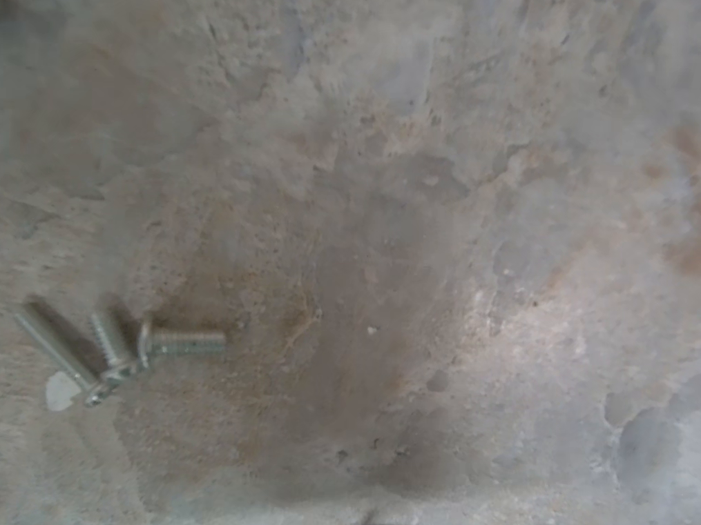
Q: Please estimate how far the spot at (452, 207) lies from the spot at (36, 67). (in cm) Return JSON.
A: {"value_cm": 7.4}
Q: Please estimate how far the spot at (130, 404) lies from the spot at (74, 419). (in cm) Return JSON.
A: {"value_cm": 1.3}
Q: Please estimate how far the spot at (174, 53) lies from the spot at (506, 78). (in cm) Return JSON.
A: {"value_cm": 5.6}
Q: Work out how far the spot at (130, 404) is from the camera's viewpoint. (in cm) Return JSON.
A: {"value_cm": 10.1}
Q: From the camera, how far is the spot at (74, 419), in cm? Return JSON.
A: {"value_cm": 10.2}
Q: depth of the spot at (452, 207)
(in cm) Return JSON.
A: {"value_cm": 8.9}
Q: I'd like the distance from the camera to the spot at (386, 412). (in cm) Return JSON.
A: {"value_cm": 10.0}
